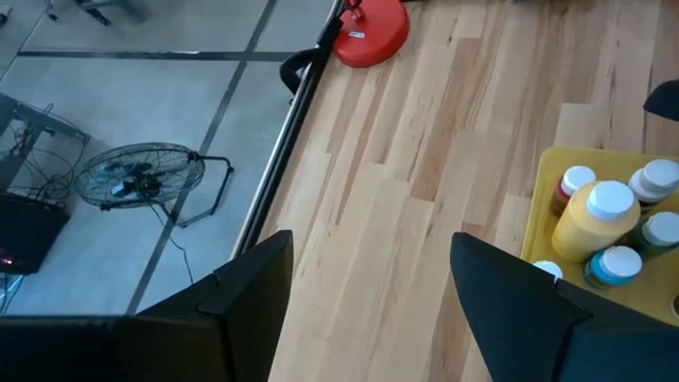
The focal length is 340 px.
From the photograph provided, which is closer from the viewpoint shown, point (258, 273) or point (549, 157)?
point (258, 273)

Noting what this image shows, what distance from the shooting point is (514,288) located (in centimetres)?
7.2

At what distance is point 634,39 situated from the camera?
455mm

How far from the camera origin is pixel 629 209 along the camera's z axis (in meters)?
0.27

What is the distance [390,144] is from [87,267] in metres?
2.31

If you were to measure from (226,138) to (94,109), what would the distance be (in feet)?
4.94

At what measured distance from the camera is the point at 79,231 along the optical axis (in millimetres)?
2238

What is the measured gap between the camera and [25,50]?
359.2 cm

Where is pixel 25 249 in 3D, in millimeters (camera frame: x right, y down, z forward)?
(-2060, 365, 2217)

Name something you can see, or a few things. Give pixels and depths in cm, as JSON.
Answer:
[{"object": "tabletop", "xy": [425, 126], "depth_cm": 53.9}]

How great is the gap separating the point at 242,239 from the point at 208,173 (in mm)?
1487

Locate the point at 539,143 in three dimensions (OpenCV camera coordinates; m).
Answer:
(0.266, -0.068, 0.460)

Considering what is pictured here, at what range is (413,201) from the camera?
1.661 ft

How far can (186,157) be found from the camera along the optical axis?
157.2 cm

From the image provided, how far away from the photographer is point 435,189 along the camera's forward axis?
0.50 metres

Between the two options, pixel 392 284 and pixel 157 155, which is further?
pixel 157 155

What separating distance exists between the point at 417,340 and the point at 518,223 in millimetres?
198

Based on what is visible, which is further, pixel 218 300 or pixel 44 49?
pixel 44 49
